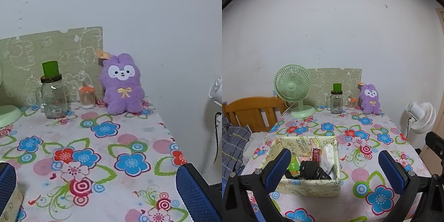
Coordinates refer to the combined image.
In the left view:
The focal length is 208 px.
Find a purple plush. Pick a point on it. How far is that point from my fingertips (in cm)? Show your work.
Where the fingertips would meet: at (96, 165), depth ≈ 12.9 cm
Purple plush: at (124, 86), depth ≈ 67.2 cm
Forward = object depth - fingertip depth = 67.2 - 12.9 = 54.3 cm
Right of the fingertips ≈ 9.4 cm
Down from the fingertips ≈ -10.7 cm
Straight-line distance = √(forward² + right² + down²) = √(54.3² + 9.4² + (-10.7)²) = 56.1 cm
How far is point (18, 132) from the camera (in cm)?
62.7
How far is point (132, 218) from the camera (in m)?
0.312
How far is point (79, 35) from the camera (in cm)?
72.8
